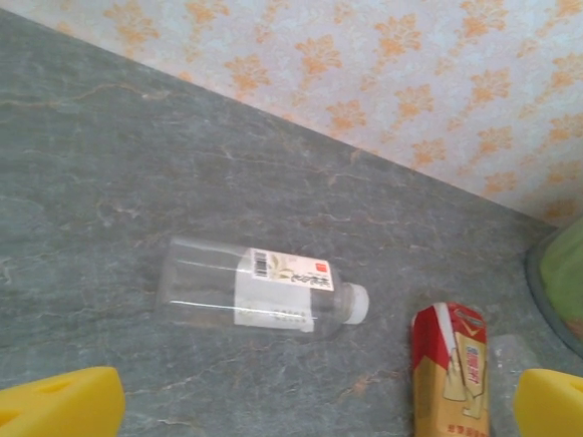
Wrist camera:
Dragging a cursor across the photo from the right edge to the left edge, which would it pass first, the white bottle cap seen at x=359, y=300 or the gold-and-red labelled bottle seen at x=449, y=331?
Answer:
the gold-and-red labelled bottle
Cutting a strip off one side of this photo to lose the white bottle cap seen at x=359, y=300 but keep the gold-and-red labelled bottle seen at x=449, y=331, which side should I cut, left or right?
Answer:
left
